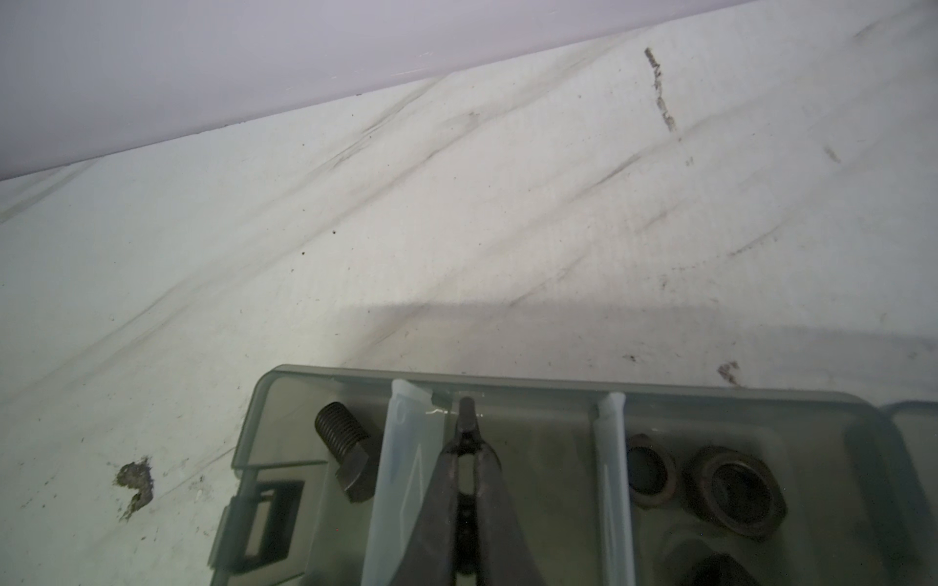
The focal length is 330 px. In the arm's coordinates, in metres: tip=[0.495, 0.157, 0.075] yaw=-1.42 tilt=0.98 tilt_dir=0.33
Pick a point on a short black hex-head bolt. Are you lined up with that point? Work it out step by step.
Short black hex-head bolt: pixel (353, 446)
Spot straight below the gripper: (494, 470)
Offset right in the picture: about -0.052 m
Offset up in the picture: about 0.008 m
Picture right, in the arm's axes = (cos(yaw), sin(yaw)) = (cos(-1.42), sin(-1.42)) = (0.150, -0.989)
Picture up, in the arm's axes = (-sin(yaw), cos(yaw)) = (0.989, 0.150)
Move = offset right * picture right + offset up * picture up = -0.052 * (0.150, -0.989) + 0.008 * (0.989, 0.150) = (0.000, 0.053) m
Goal = tip + move = (0.495, 0.157) + (0.000, 0.053) = (0.495, 0.210) m
Distance to move = sqrt(0.000^2 + 0.053^2) = 0.053 m
Lined up (within 0.02 m)? 0.053 >= 0.02, so no
